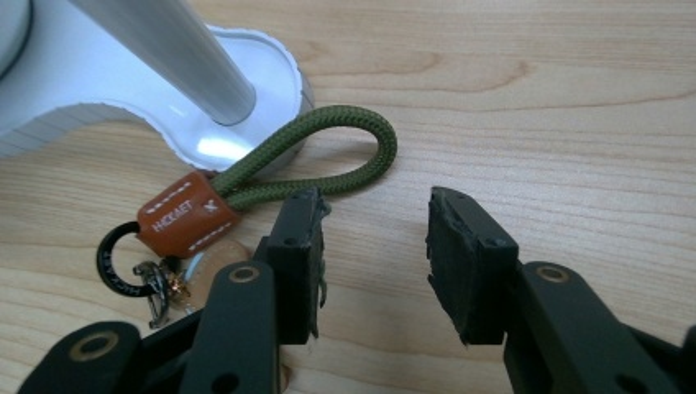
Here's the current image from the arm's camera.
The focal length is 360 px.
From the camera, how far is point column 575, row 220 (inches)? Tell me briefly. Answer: It's roughly 4.9 inches from the lens.
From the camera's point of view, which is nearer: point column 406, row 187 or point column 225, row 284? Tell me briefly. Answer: The closer one is point column 225, row 284.
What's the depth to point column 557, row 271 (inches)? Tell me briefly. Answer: Somewhere near 2.7 inches.
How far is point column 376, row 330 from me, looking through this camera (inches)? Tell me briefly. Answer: 5.0 inches or so.
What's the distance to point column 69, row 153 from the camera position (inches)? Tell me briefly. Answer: Depth: 6.2 inches.
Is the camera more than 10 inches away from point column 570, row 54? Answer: No
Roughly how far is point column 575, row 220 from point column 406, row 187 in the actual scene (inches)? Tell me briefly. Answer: About 2.4 inches.
